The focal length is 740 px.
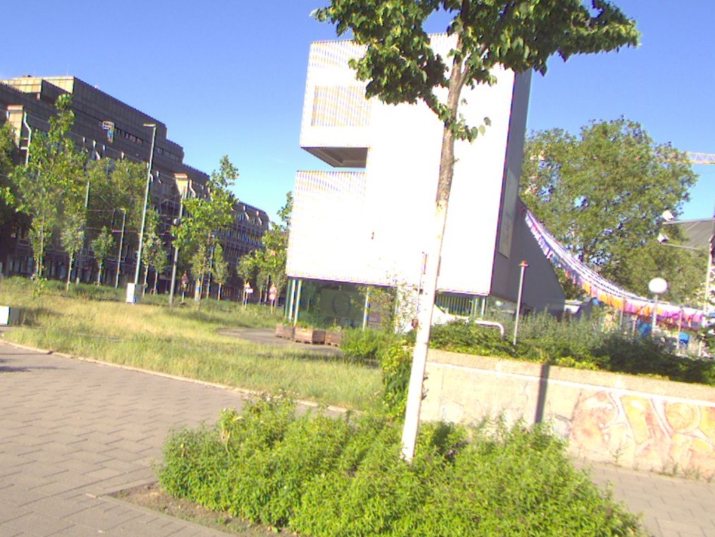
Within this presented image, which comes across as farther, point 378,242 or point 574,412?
point 378,242

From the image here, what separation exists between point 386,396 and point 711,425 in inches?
174

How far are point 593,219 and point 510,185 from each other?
148 ft

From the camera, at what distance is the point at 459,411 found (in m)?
9.08

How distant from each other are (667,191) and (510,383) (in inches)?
2757

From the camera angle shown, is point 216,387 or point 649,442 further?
point 216,387

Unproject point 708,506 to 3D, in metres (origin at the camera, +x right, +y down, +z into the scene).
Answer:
(2.96, 1.99, 7.02)

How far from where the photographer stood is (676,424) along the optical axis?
836 centimetres

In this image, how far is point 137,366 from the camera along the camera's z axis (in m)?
10.9

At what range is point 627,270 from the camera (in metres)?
71.6

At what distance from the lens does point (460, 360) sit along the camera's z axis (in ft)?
29.9

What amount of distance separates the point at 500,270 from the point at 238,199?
513 inches

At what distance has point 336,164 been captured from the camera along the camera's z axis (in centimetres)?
3968

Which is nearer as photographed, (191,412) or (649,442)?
(191,412)

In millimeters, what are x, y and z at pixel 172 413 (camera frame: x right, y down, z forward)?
(-1959, 1479, 7631)

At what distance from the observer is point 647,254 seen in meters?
70.7

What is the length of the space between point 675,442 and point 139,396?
5712 mm

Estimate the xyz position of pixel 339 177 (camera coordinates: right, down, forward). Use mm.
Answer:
(-988, -4066, 35580)

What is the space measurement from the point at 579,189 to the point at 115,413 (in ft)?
221

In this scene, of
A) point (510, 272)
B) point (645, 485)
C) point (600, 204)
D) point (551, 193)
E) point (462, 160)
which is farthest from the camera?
point (551, 193)

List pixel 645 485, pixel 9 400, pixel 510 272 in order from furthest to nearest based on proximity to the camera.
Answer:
pixel 510 272 > pixel 645 485 > pixel 9 400

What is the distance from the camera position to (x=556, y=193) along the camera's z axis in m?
74.8

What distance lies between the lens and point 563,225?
72245 millimetres
